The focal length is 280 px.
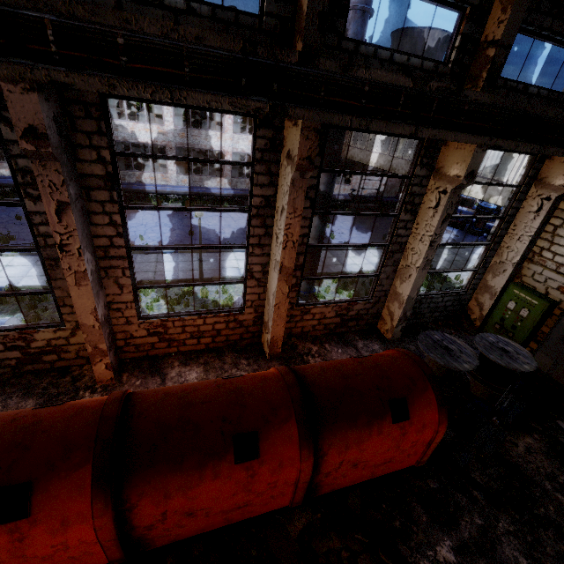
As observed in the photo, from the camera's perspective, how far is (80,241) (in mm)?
5441

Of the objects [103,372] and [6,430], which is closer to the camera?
[6,430]

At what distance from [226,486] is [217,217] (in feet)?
62.6

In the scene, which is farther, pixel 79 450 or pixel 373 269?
pixel 373 269

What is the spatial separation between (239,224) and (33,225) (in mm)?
15144

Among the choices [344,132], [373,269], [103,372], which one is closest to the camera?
[103,372]

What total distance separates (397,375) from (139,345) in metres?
6.73

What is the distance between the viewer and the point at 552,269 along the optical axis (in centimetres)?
927

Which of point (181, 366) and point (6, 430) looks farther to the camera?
point (181, 366)

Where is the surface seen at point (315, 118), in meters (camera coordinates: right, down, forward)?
(0.65, -3.12, 5.38)

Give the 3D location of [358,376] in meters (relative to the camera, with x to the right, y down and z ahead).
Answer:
(1.53, 1.91, 5.68)

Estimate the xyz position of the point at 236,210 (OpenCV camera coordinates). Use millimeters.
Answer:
(-1101, -1742, 6840)

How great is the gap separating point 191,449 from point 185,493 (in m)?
0.62

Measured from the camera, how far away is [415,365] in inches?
242

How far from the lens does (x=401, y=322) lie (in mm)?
9664

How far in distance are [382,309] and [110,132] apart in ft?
30.5

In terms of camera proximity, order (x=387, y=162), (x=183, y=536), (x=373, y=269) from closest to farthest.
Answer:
(x=183, y=536)
(x=373, y=269)
(x=387, y=162)

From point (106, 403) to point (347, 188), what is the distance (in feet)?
93.7

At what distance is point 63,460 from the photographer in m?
3.86

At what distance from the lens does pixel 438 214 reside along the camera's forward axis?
309 inches

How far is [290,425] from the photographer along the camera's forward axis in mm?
4805

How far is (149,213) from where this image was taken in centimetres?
2012

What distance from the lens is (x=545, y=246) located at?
942 cm
